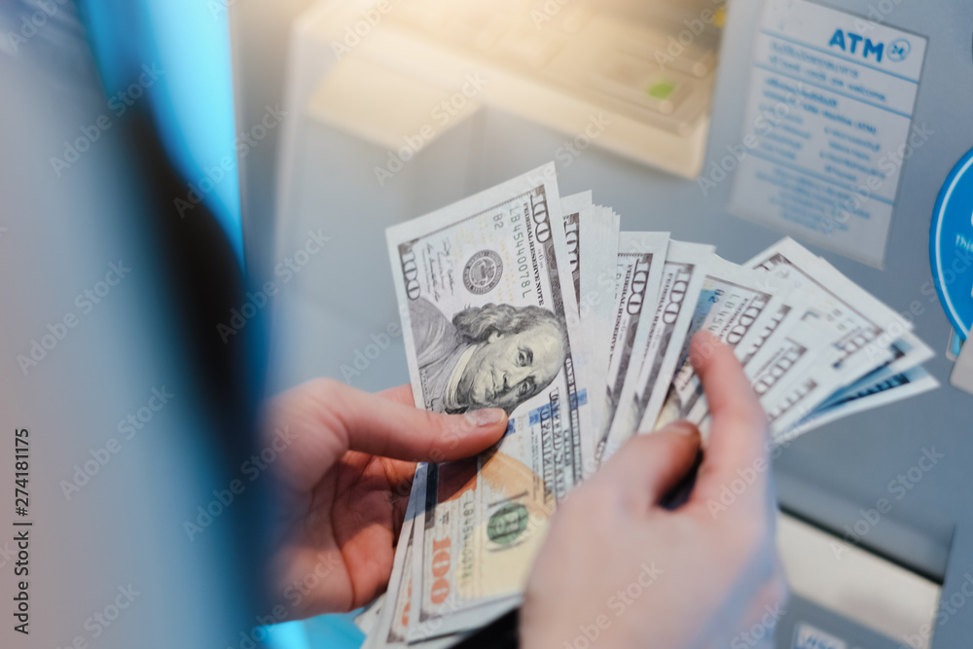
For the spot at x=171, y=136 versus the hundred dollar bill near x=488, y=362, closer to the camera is the hundred dollar bill near x=488, y=362.
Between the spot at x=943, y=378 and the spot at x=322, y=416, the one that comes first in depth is the spot at x=943, y=378.
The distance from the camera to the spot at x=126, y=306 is 53.8 cm.
